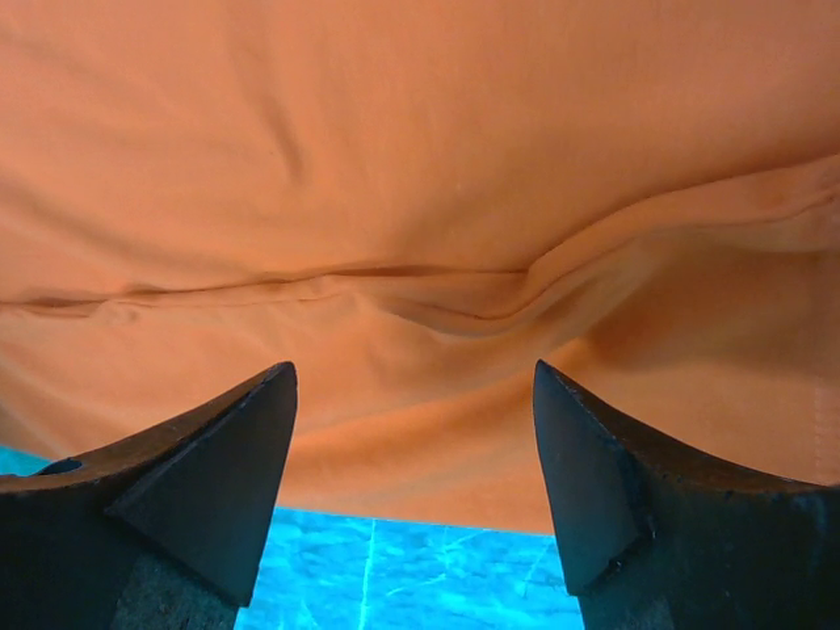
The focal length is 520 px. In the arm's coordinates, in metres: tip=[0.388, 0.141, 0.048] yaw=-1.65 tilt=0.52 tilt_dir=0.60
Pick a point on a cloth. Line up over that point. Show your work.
Cloth: at (446, 302)
Spot straight below the gripper: (449, 322)
Gap right in the picture: about -0.002 m
Gap up in the picture: about 0.008 m
Picture right, in the arm's axes = (cos(yaw), sin(yaw)) = (cos(-1.65), sin(-1.65)) = (-0.079, -0.997)
Picture up, in the arm's axes = (-sin(yaw), cos(yaw)) = (0.997, -0.079)
Move = gap right * picture right + gap up * picture up = -0.002 * (-0.079, -0.997) + 0.008 * (0.997, -0.079) = (0.008, 0.001) m
New position = tip + move = (0.388, 0.141) + (0.008, 0.001) = (0.396, 0.142) m
Distance to move = sqrt(0.008^2 + 0.001^2) = 0.008 m
Lined up before moving (within 0.02 m)? 0.008 < 0.02, so yes
